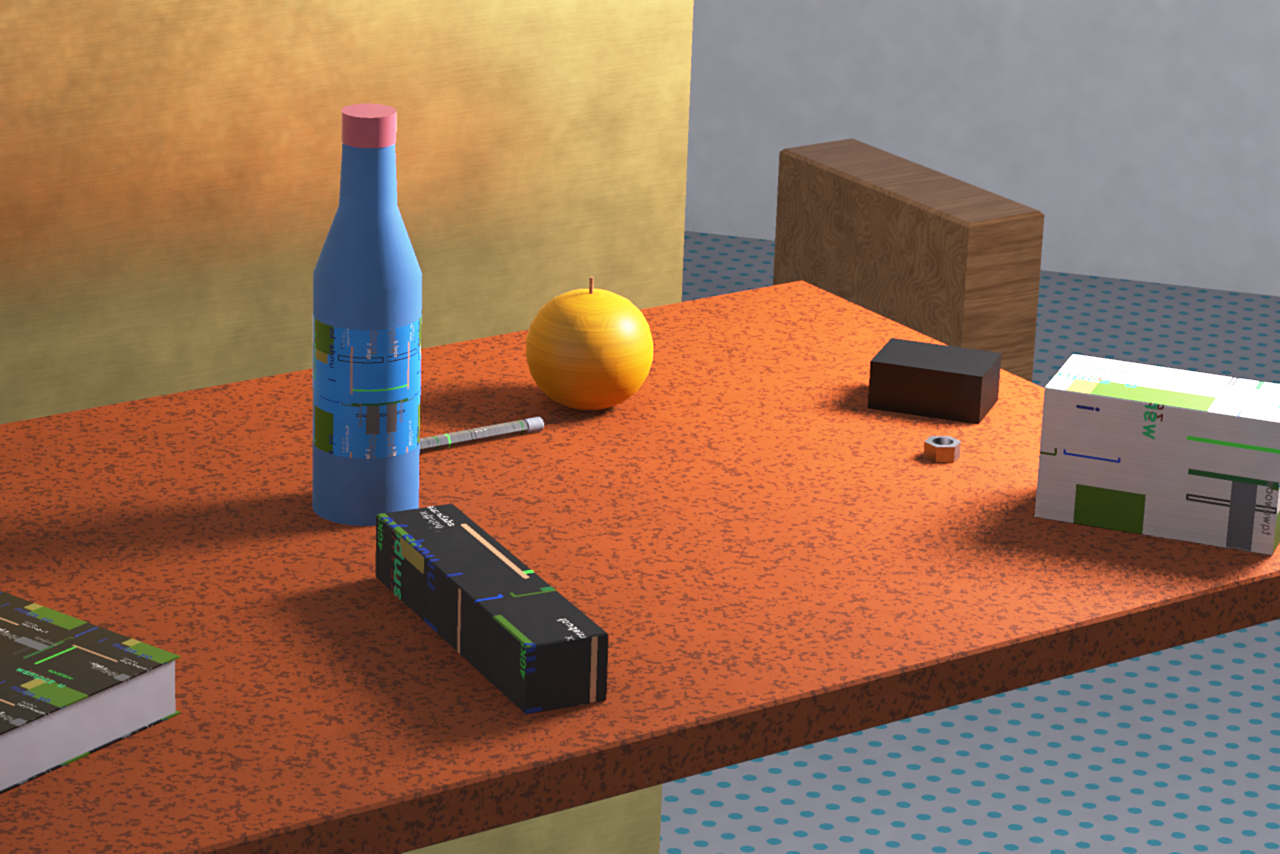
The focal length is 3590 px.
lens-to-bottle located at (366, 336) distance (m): 1.97
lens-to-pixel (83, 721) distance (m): 1.71
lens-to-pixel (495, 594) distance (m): 1.82
